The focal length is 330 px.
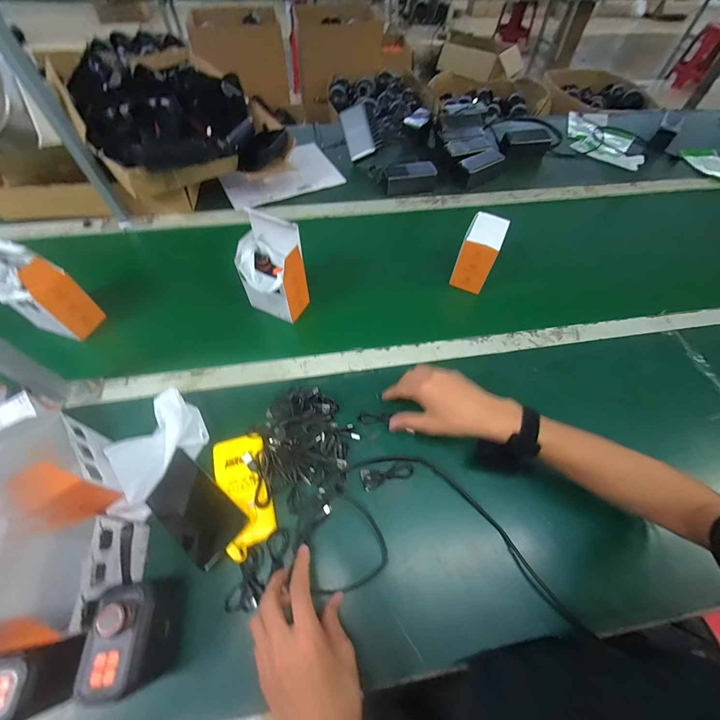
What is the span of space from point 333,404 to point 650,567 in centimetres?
46.9

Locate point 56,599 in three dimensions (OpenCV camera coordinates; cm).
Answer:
(-29.7, 23.5, 32.2)

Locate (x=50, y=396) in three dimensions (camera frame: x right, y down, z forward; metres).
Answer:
(-0.471, 0.055, 0.500)

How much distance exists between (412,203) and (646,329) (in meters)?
0.577

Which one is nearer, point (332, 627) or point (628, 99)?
point (332, 627)

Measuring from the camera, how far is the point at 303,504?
0.443 m

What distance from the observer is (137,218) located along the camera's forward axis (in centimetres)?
73.8

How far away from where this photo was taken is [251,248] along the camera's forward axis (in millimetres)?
550

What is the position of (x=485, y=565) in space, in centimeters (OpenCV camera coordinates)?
(16.2, 26.5, 42.4)

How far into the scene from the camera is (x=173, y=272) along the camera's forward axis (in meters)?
0.862

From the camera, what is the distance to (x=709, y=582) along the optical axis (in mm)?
408

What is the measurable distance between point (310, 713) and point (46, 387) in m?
0.532

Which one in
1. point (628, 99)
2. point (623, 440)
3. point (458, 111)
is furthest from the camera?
point (628, 99)

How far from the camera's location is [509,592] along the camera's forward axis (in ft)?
1.338

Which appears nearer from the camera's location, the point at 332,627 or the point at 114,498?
the point at 332,627

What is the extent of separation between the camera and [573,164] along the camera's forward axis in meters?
0.973

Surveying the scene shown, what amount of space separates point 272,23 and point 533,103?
159.2 cm

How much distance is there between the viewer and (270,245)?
0.566 m

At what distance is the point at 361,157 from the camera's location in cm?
88.5

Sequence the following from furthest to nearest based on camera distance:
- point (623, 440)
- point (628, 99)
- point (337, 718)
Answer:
point (628, 99) > point (623, 440) > point (337, 718)

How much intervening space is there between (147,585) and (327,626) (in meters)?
0.188

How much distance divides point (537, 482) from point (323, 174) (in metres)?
0.884

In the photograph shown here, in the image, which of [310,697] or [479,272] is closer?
[310,697]
